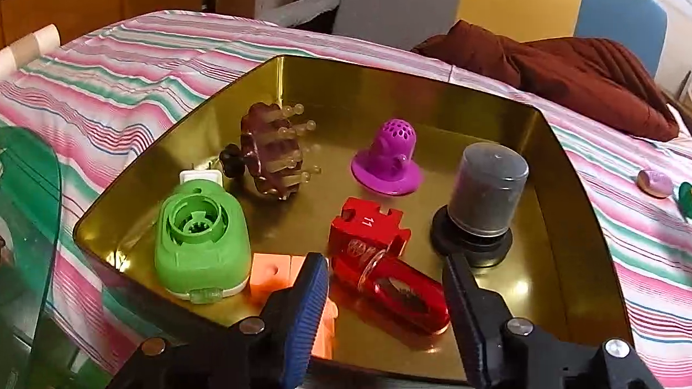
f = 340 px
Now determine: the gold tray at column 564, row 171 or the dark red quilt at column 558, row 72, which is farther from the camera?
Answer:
the dark red quilt
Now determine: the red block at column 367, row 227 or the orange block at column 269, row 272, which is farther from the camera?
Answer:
the red block
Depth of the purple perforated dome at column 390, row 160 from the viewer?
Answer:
around 24.6 cm
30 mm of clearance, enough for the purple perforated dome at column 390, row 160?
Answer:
no
